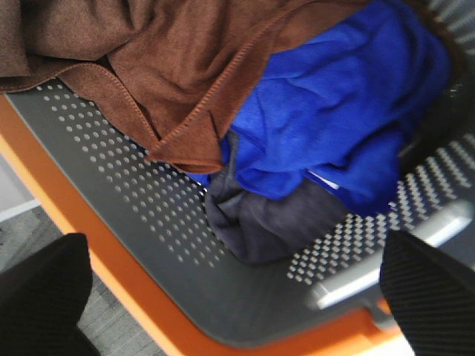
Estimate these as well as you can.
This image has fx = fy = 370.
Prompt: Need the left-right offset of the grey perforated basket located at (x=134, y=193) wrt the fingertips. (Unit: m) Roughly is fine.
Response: My estimate is 0.08 m left.

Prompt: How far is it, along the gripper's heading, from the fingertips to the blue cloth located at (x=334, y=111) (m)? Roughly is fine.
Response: About 0.17 m, forward only.

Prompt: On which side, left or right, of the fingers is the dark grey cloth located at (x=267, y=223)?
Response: From what I can see, right.

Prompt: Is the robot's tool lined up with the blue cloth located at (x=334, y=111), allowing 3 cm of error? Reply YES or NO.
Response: NO

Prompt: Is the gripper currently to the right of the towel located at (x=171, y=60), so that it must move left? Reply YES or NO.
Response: YES

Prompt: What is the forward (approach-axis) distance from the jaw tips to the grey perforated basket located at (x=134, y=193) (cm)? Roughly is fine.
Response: 17 cm in the pointing direction.

